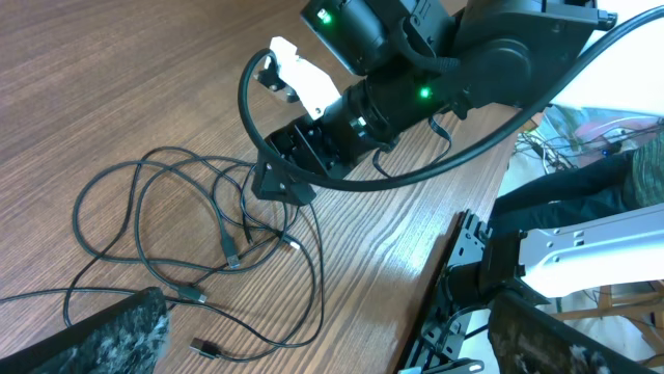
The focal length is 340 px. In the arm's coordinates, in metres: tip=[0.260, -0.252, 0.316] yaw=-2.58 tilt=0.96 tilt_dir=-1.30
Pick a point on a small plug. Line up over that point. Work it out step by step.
Small plug: at (201, 347)
Where the gripper would land: (218, 335)
Gap right in the image ≈ -0.016 m
Gap up in the image ≈ -0.012 m
Image right, in the arm's axes = (cos(yaw), sin(yaw)) = (cos(-2.58), sin(-2.58)) = (-0.846, -0.533)
Image up, in the arm's axes = (-sin(yaw), cos(yaw)) = (0.533, -0.846)
Move = gap right × image right + gap up × image up = -0.016 × (-0.846, -0.533) + (-0.012) × (0.533, -0.846) = (0.007, 0.019) m
New position = tip + move = (0.260, -0.252) + (0.007, 0.019) = (0.267, -0.233) m
Length of the move = √(0.007² + 0.019²) = 0.02025 m
Already lined up (within 0.02 m)? 0.02025 ≥ 0.02, so no
